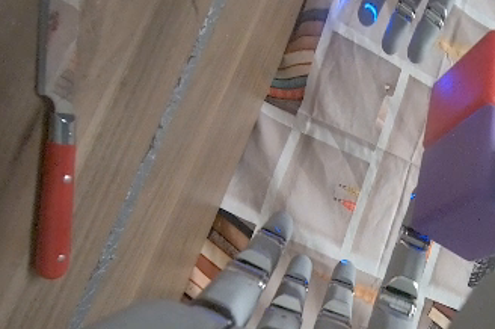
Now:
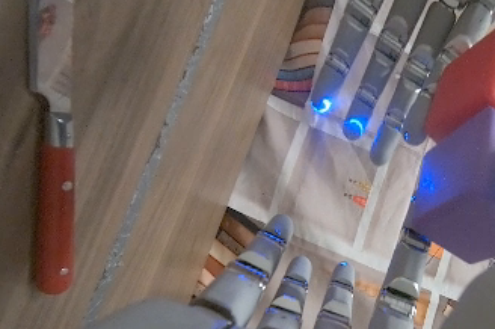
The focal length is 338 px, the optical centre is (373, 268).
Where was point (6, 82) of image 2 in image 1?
[17, 85]
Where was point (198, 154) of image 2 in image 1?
[191, 156]
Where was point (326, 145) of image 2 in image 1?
[317, 151]
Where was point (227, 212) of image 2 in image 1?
[219, 213]
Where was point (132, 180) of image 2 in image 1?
[127, 177]
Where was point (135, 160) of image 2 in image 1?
[130, 159]
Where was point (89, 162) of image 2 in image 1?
[88, 159]
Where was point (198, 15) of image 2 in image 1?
[193, 27]
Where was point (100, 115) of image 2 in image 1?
[99, 116]
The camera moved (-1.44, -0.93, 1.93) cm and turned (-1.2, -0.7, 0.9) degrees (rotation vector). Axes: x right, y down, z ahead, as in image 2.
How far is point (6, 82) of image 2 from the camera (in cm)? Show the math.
Match in image 1: (17, 85)
Lens distortion: small, but non-square pixels can throw off triangulation
Depth ≈ 14.4 cm
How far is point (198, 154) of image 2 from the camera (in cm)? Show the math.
Match in image 1: (191, 156)
Lens distortion: small, but non-square pixels can throw off triangulation
Depth ≈ 35.5 cm
